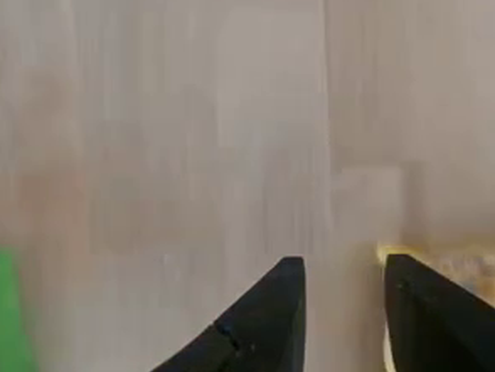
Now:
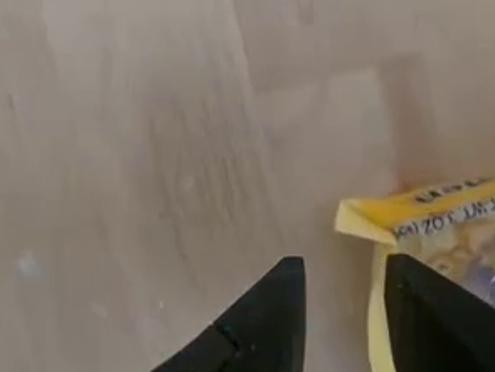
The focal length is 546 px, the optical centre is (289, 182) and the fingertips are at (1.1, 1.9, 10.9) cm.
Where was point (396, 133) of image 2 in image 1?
[405, 213]
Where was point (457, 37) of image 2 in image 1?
[447, 158]
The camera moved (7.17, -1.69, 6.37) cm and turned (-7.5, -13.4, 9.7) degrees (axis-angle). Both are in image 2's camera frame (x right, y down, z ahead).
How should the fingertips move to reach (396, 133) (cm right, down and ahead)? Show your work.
Same point in image 1: (405, 213)
Lens distortion: small
Without the rotation = (405, 213) rotated by (7.5, 13.4, -9.7) degrees = (546, 108)
Disparity in x = 546 − 396 = 150 px
Pixels from centre = 546 − 289 = 257 px
Depth = (focal length × move right − pixels from centre × move ahead) / disparity = (546 × 7.17 − 257 × 6.37) / 150 = (3914.82 − 1637.09) / 150 = 2277.73 / 150 = 15.2 cm
Right of the camera = (x − centre x) × depth / focal length = (396 − 289) × 15.2 / 546 = 3.0 cm
Down from the camera = (y − centre y) × depth / focal length = (133 − 182) × 15.2 / 546 = -1.4 cm
From the fingertips = (right, down, depth) − fingertips = (3.0, -1.4, 15.2) − (1.1, 1.9, 10.9) = (1.9, -3.3, 4.3) cm
Between the fingers? no
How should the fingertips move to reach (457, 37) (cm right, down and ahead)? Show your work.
Same point in image 1: (447, 158)
Lens distortion: small
Without the rotation = (447, 158) rotated by (7.5, 13.4, -9.7) degrees = (589, 38)
Disparity in x = 589 − 457 = 132 px
Pixels from centre = 589 − 289 = 300 px
Depth = (focal length × move right − pixels from centre × move ahead) / disparity = (546 × 7.17 − 300 × 6.37) / 132 = (3914.82 − 1911) / 132 = 2003.82 / 132 = 15.2 cm
Right of the camera = (x − centre x) × depth / focal length = (457 − 289) × 15.2 / 546 = 4.7 cm
Down from the camera = (y − centre y) × depth / focal length = (37 − 182) × 15.2 / 546 = -4.0 cm
From the fingertips = (right, down, depth) − fingertips = (4.7, -4.0, 15.2) − (1.1, 1.9, 10.9) = (3.6, -5.9, 4.3) cm
Between the fingers? no
